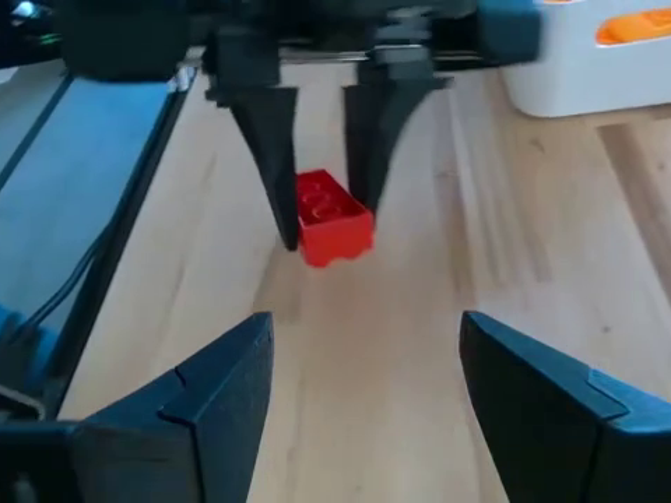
Straight-line distance, gripper fingertips to the red block?

Estimated at 10.4 centimeters.

